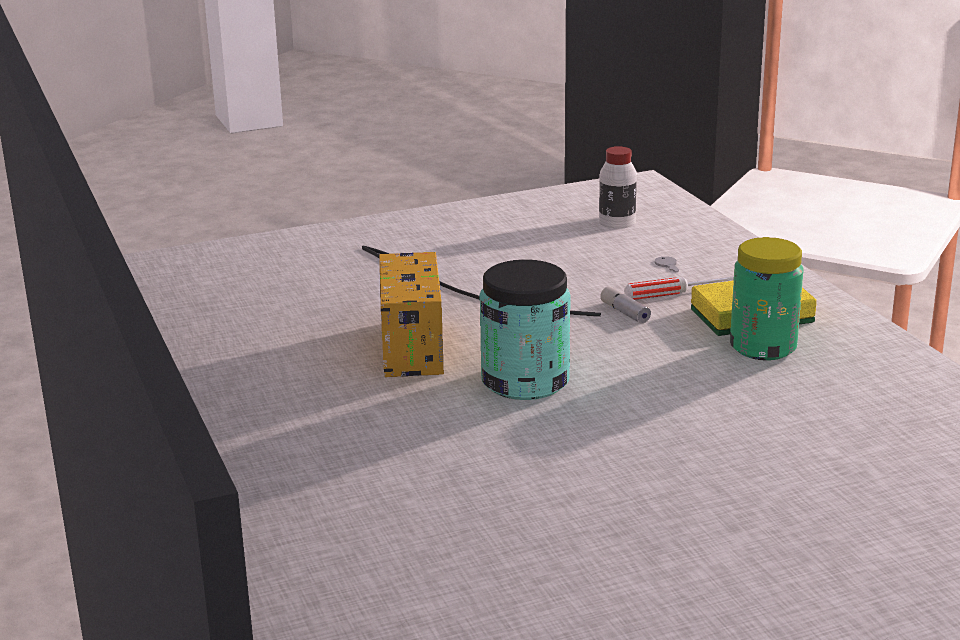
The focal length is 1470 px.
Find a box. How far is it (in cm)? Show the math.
Position in the image: (411, 314)
Opposite edges: (381, 315), (441, 313)
Size in pixels = sqrt((441 - 381)^2 + (315 - 313)^2) = 60 px
Actual size ≈ 5.7 cm
Depth = focal length * actual size / size in pixels = 1470 * 5.7 / 60 = 139.7 cm
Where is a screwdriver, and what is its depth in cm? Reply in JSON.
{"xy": [664, 287], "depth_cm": 158.1}
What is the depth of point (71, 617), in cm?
242.7
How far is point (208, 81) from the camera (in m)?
5.296
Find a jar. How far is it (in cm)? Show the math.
Position in the image: (766, 298)
Opposite edges: (763, 359), (770, 237)
Size in pixels = sqrt((770 - 763)^2 + (359 - 237)^2) = 122 px
Actual size ≈ 12.0 cm
Depth = focal length * actual size / size in pixels = 1470 * 12.0 / 122 = 144.6 cm
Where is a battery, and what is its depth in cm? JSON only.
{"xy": [625, 304], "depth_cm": 153.7}
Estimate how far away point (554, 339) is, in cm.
135.9
